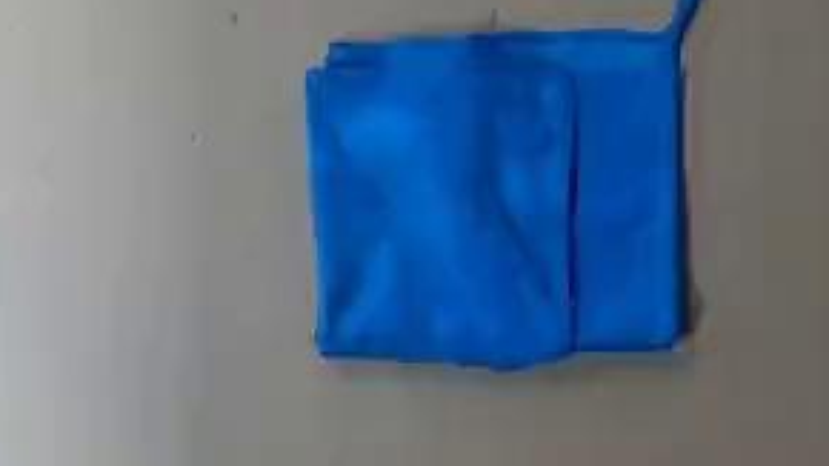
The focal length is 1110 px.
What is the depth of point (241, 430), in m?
0.543
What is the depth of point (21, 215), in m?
0.527
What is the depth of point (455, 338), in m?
0.517
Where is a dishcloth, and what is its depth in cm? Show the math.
Location: (504, 198)
Endpoints: (306, 157), (683, 146)
Apparent size = sqrt((683 - 306)**2 + (157 - 146)**2) = 377 px
True size ~ 17.2 cm
Distance from the camera = focal length * true size / apparent size = 1110 * 17.2 / 377 = 50.6 cm
